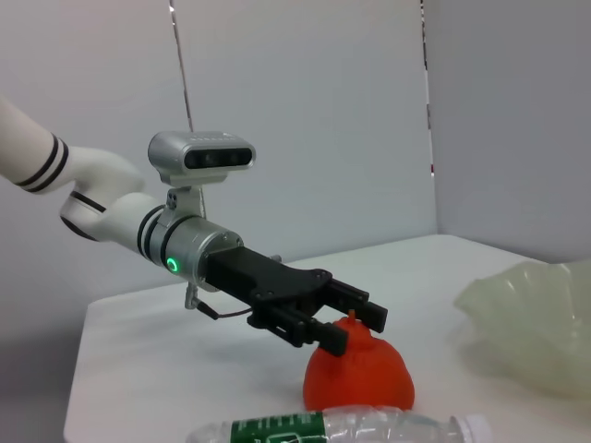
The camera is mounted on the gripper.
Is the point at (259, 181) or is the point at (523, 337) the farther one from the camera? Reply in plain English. As for the point at (259, 181) and the point at (523, 337), the farther away is the point at (259, 181).
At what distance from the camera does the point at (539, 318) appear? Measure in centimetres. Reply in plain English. The camera depth at the point at (539, 318) is 53 centimeters.
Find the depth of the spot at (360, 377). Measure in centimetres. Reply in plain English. The spot at (360, 377) appears at a camera distance of 39 centimeters.
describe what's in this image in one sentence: A white robot arm with a camera mounted on it has its black gripper at the top of a rounded red-orange object on a white table, with a clear green-labelled bottle in front and a pale translucent bowl-like item with a wavy rim on the right.
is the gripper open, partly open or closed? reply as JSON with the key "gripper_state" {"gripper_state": "partly open"}
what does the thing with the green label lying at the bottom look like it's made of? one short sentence It looks like clear plastic.
